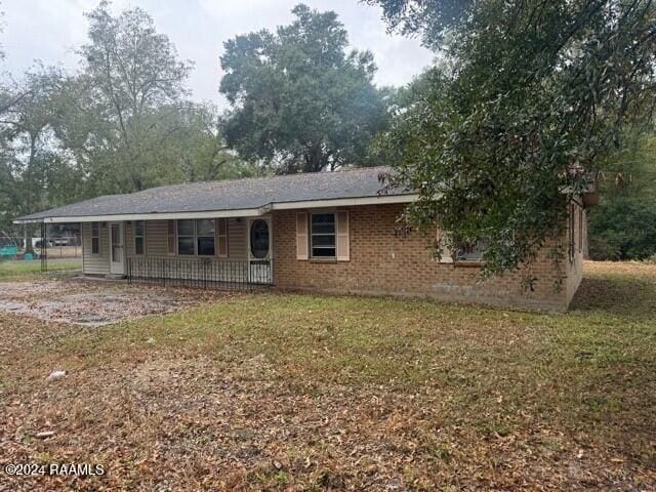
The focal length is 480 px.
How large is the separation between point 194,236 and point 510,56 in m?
13.0

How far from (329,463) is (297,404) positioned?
48.4 inches

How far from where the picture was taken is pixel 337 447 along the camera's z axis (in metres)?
3.82

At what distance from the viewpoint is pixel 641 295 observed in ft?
38.2

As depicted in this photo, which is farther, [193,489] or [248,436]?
[248,436]

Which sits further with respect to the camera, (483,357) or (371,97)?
(371,97)

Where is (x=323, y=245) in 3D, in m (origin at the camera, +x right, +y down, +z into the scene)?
(-0.13, -0.01, 12.96)

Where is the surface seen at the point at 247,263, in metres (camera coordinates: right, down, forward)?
(-2.43, 0.54, 14.43)

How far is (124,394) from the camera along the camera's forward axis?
5133mm

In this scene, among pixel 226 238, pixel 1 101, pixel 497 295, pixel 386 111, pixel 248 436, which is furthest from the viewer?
pixel 386 111

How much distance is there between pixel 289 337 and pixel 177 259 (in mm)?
9752

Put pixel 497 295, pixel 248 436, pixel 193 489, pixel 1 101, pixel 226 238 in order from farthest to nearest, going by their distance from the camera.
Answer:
pixel 1 101
pixel 226 238
pixel 497 295
pixel 248 436
pixel 193 489

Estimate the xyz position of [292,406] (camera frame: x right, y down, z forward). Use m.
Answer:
(-0.35, 1.58, 4.70)

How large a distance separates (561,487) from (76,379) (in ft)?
16.9

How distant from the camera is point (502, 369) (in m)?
5.70

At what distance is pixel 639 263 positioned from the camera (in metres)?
21.4

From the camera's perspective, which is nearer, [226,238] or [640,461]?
[640,461]

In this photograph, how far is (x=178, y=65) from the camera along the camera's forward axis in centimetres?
3133

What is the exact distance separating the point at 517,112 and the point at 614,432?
9.06 feet

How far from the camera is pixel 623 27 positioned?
3660 millimetres

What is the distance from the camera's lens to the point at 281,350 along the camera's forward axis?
22.1 feet

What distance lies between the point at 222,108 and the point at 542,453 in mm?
33804

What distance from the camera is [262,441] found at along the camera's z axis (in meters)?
3.97
